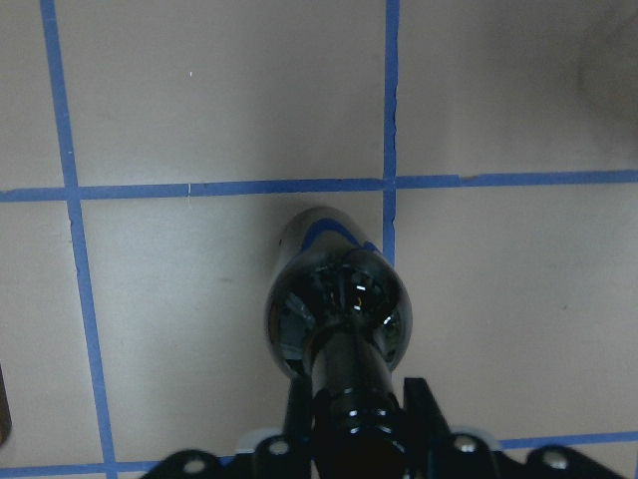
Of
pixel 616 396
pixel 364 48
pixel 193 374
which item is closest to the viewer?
pixel 364 48

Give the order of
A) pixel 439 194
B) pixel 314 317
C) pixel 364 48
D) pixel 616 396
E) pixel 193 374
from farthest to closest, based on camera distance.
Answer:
pixel 616 396 > pixel 193 374 > pixel 439 194 > pixel 364 48 > pixel 314 317

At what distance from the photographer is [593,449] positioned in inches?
16.73

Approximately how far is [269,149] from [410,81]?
0.117 m

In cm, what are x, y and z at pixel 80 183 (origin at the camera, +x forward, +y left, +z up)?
(34.7, 18.3, 4.2)

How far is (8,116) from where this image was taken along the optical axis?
1.096 feet

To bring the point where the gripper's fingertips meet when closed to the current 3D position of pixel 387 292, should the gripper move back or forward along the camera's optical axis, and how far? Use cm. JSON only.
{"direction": "forward", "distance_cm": 4.3}

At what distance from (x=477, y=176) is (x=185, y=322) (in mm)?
261

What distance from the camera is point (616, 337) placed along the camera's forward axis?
40.1cm

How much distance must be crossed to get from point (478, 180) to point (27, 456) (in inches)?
17.56

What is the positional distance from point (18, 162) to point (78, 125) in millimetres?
54

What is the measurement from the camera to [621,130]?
36.0 centimetres

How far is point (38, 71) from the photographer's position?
0.329m

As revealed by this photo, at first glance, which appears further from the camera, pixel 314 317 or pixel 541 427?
pixel 541 427

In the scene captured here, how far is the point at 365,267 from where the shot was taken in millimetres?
205

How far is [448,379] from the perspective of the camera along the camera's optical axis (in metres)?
0.400

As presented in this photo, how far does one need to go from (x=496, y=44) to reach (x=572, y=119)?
0.084 m

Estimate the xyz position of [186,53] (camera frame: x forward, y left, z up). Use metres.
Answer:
(0.331, 0.098, 0.133)

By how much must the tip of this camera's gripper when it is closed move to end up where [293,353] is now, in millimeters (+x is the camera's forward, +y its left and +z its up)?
(37, 25, 9)

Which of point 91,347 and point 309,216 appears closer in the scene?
point 309,216

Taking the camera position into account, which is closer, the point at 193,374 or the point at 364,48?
the point at 364,48

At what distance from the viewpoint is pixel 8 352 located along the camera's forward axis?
0.374m

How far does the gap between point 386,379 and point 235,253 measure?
0.232m

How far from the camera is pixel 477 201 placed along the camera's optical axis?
36.7 centimetres

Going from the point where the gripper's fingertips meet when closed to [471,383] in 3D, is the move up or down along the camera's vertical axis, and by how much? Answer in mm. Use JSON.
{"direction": "down", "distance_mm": 68}

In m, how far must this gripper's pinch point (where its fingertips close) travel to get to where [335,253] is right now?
0.073

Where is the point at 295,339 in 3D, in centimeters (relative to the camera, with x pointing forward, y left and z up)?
(19.6, 1.2, -4.3)
